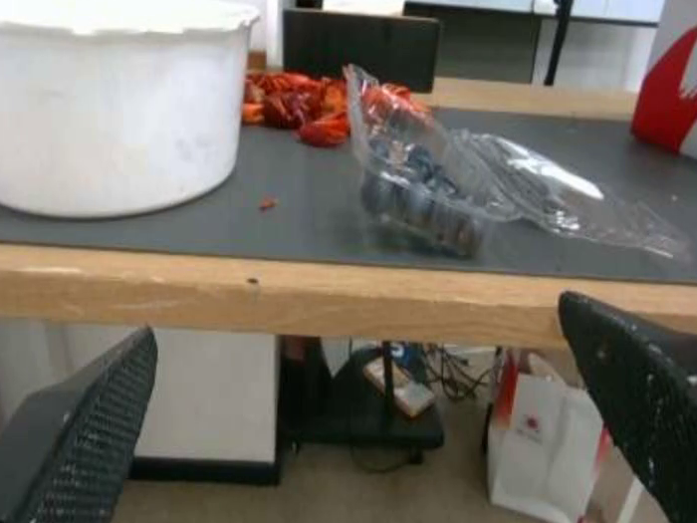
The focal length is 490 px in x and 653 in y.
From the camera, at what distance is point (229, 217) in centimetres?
31.7

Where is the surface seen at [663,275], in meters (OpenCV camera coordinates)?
(0.193, 0.007, 0.310)

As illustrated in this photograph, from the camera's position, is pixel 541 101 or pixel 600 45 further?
pixel 600 45

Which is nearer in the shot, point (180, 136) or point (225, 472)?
point (180, 136)

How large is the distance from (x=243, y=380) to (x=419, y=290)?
0.868 m

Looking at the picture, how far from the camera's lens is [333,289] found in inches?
10.27

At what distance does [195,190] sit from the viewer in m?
0.328

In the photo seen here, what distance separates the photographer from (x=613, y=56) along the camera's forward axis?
2953 mm

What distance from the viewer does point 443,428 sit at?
1.376 meters

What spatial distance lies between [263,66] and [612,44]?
2771 millimetres

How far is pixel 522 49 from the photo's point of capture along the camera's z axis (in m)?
2.777

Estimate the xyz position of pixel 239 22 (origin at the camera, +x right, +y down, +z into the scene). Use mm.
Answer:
(-70, -115, 308)

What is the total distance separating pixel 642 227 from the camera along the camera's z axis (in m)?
0.349

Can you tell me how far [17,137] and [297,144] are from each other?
245 millimetres

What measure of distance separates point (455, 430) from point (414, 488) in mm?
227

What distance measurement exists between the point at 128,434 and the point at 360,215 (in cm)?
25.4

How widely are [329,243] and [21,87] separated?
0.184 metres

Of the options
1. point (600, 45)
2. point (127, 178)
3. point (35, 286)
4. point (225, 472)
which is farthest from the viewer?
point (600, 45)

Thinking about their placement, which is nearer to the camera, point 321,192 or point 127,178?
point 127,178

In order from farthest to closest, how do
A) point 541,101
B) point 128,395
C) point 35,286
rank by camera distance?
point 541,101, point 35,286, point 128,395

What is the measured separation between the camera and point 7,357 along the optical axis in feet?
3.289

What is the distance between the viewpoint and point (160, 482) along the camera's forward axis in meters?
1.131

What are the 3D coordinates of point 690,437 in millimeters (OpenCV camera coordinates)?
(56, 22, 83)
